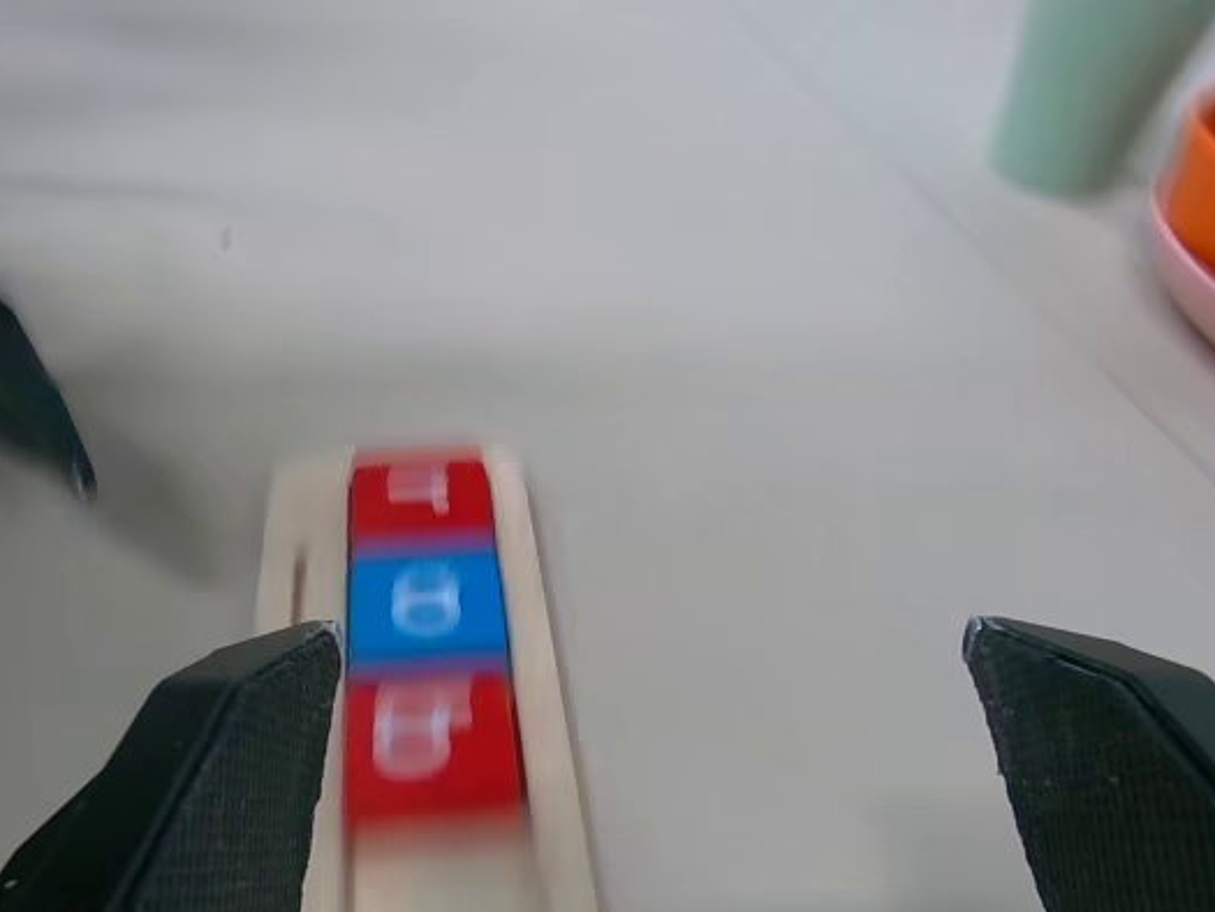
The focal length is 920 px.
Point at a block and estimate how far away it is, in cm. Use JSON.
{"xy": [431, 739], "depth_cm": 16.7}
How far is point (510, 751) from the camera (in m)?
0.167
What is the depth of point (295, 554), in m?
0.202
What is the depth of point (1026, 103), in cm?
34.5
